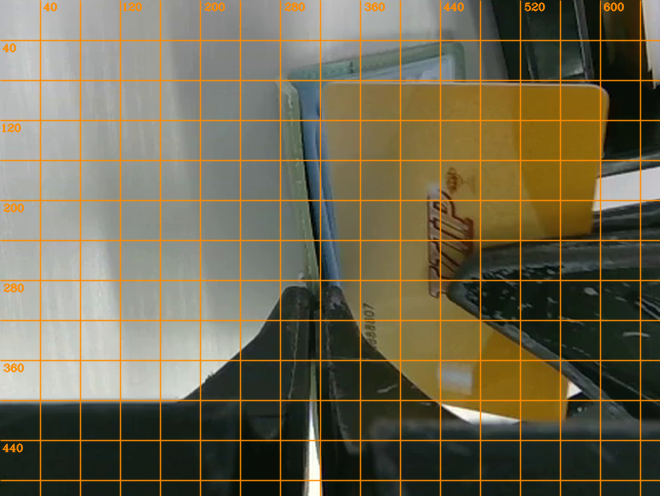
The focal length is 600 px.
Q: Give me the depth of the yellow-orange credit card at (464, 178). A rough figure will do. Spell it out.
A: twelve centimetres
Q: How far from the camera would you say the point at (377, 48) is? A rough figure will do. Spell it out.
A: twenty-two centimetres
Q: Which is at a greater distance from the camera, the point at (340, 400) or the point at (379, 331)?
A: the point at (379, 331)
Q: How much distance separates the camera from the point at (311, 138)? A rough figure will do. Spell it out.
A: twenty centimetres
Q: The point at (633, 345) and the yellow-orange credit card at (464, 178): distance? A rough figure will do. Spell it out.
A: five centimetres
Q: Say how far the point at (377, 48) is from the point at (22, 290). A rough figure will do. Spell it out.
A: fourteen centimetres
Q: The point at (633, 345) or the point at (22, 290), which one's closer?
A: the point at (633, 345)
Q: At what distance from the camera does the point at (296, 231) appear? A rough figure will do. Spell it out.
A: twenty-one centimetres
